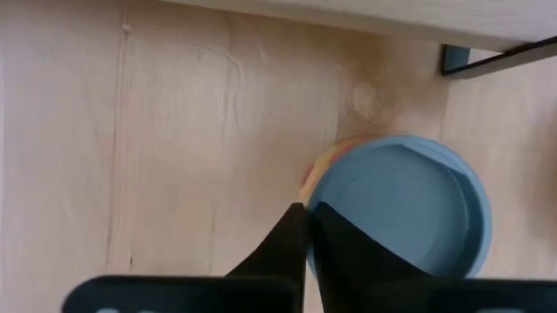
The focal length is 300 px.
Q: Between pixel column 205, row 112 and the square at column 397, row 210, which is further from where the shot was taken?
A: pixel column 205, row 112
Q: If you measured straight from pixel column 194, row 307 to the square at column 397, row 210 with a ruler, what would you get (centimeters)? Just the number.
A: 10.2
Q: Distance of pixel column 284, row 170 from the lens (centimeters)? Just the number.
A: 15.5
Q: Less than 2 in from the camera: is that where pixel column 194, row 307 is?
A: Yes
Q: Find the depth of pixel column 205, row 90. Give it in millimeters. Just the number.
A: 150
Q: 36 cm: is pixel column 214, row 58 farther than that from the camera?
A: No
